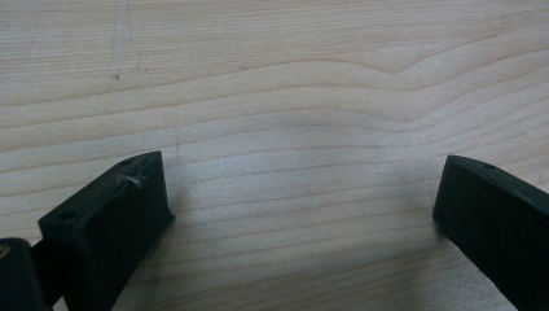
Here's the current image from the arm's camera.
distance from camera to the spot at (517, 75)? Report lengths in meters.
0.123 m
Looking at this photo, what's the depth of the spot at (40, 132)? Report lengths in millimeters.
110 mm
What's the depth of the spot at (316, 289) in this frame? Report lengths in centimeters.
8.7 cm
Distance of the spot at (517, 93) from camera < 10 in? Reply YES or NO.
YES
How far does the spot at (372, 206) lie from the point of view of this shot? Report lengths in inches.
3.9 in
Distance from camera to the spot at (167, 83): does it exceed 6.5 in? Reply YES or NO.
NO
